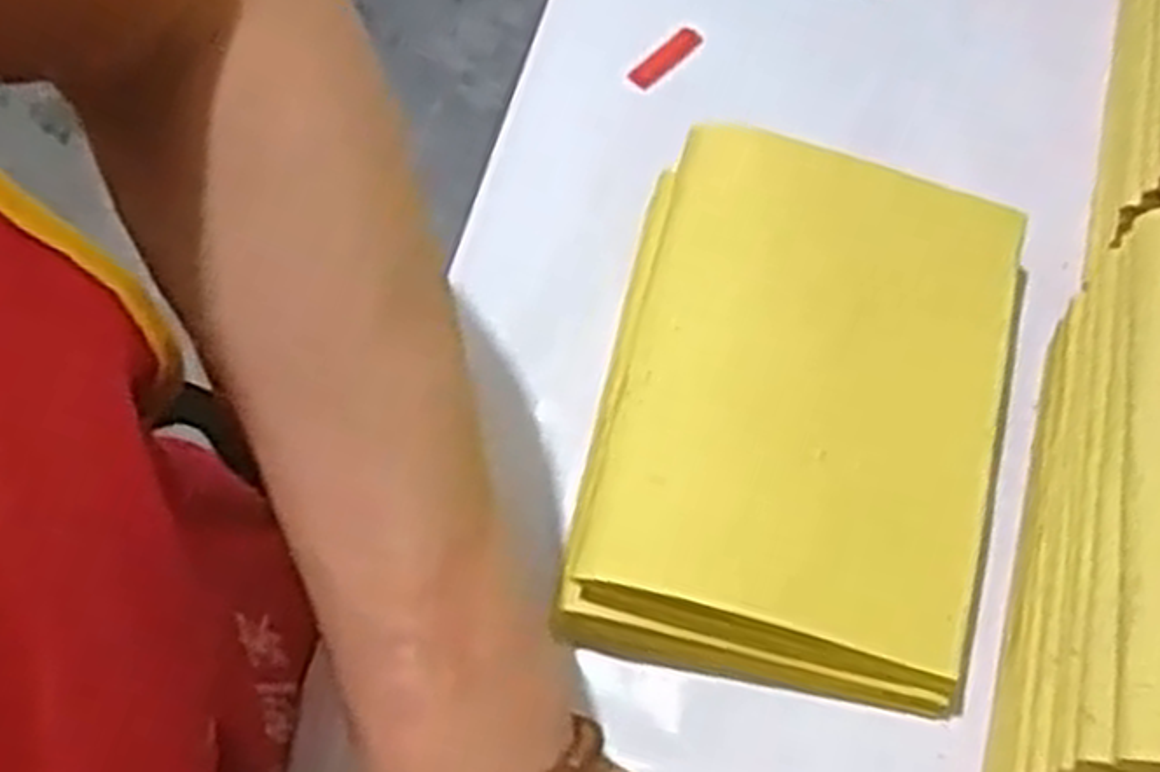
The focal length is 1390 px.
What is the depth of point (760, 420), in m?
0.407
